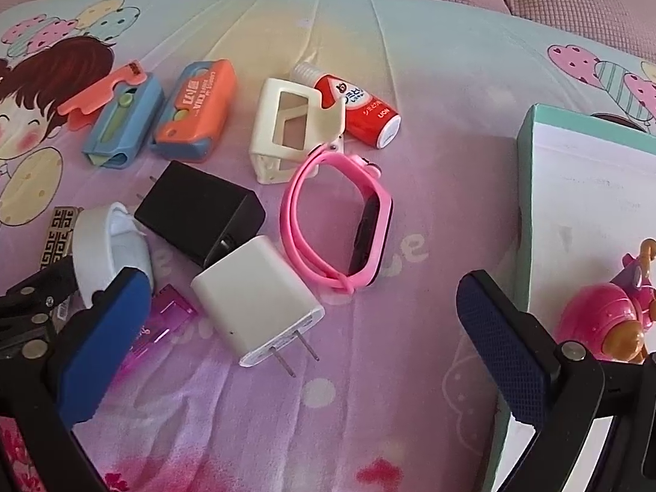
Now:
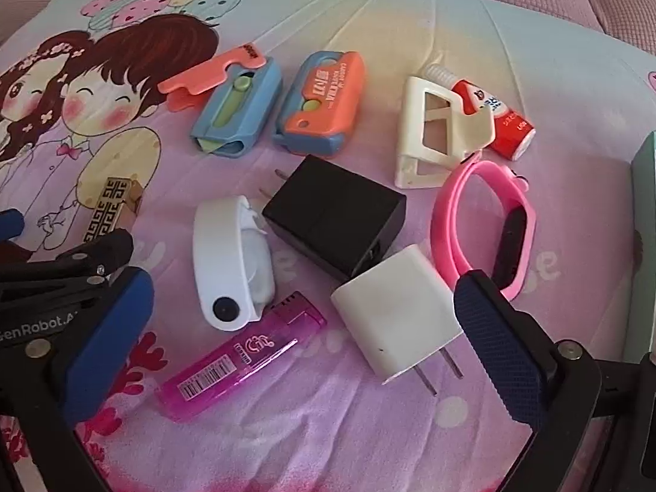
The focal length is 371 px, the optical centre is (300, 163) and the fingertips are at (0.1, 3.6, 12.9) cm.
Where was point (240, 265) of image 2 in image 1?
[108, 264]
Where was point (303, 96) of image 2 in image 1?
[175, 107]
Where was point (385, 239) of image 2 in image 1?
[239, 232]
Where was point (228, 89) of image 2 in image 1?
[114, 106]
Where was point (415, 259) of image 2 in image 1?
[261, 248]
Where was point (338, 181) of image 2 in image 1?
[196, 182]
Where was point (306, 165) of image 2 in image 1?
[170, 170]
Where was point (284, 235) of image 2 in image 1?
[156, 235]
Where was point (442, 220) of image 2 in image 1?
[285, 211]
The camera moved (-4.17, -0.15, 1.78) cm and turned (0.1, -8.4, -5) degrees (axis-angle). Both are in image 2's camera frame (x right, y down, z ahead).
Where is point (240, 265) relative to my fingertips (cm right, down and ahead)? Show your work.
Match in image 1: (108, 264)
Lens distortion: too large to triangulate
Depth ~ 12.4 cm
Right of the camera = (x - centre x) * depth / focal length = (240 - 300) * 12.4 / 371 = -2.0 cm
Down from the camera = (y - centre y) * depth / focal length = (265 - 163) * 12.4 / 371 = 3.4 cm
Offset = (right, down, depth) - fingertips = (-2.0, 3.4, 12.4) - (0.1, 3.6, 12.9) = (-2.1, -0.2, -0.5) cm
Between the fingers? maybe
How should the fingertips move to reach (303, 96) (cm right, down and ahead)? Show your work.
Match in image 1: (175, 107)
Lens distortion: too large to triangulate
Depth ~ 20.2 cm
Right of the camera = (x - centre x) * depth / focal length = (303 - 300) * 20.2 / 371 = 0.2 cm
Down from the camera = (y - centre y) * depth / focal length = (96 - 163) * 20.2 / 371 = -3.6 cm
Offset = (right, down, depth) - fingertips = (0.2, -3.6, 20.2) - (0.1, 3.6, 12.9) = (0.1, -7.2, 7.3) cm
Between the fingers? no
